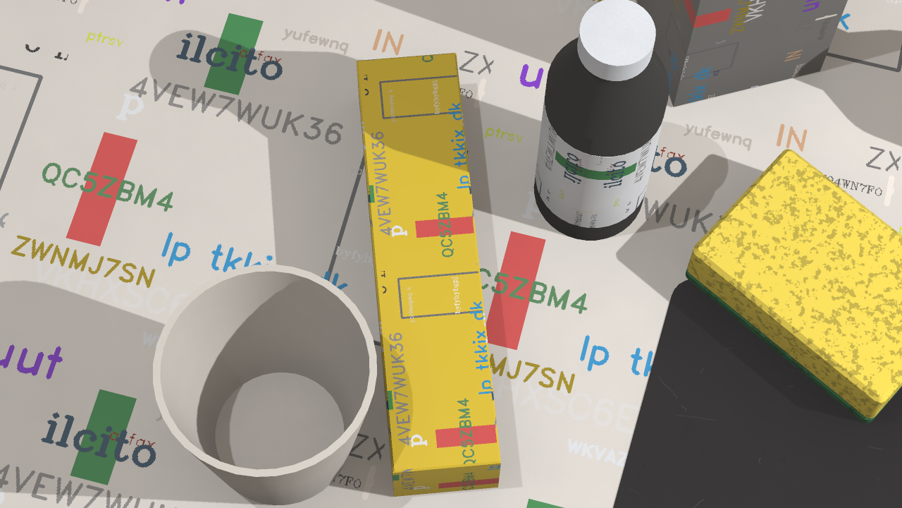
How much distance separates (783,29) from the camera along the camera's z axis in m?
0.90

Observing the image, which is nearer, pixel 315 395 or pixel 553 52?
pixel 315 395

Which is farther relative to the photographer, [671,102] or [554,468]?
[671,102]

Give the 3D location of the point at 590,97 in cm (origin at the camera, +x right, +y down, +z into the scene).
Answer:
(5.6, -6.3, 81.1)

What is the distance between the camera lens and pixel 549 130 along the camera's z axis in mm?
850

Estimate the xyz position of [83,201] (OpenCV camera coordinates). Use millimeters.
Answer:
(-169, -24, 927)

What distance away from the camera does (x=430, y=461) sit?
84.2 cm

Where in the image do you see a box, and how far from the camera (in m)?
(427, 276), 0.873 m

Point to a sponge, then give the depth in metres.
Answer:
(812, 281), 0.882 metres

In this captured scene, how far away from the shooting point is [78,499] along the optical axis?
87.4 cm

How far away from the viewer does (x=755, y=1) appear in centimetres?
86.9

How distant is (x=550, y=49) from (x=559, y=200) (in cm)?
9.8

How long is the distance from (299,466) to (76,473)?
139 mm

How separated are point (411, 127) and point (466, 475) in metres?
0.16

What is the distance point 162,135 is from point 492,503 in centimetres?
23.2

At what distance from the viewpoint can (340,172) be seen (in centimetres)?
93.4

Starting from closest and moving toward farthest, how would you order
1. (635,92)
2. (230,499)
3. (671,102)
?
1. (635,92)
2. (230,499)
3. (671,102)

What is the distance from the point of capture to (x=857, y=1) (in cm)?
97.1

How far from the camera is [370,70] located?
911 mm
